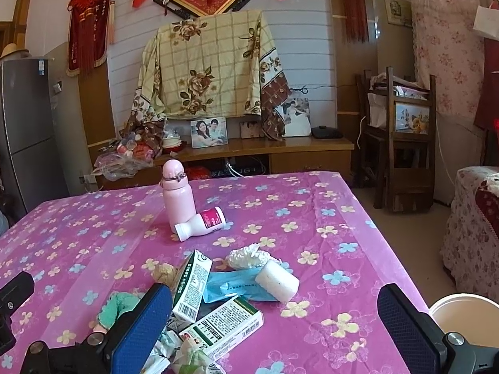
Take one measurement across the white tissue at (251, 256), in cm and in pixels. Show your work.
Actual size ~ 7.2 cm
Edges: (228, 264), (267, 252)
Size in pixels = sqrt((267 - 228)**2 + (264 - 252)**2) = 41 px
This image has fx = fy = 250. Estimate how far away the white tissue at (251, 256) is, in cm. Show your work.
Distance from the camera = focal length * actual size / size in pixels = 250 * 7.2 / 41 = 43.9 cm
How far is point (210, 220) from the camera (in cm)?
52.6
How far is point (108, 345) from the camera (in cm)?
6.1
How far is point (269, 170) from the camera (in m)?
1.613
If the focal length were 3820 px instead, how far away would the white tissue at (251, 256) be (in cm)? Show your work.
Distance from the camera = focal length * actual size / size in pixels = 3820 * 7.2 / 41 = 670.8 cm
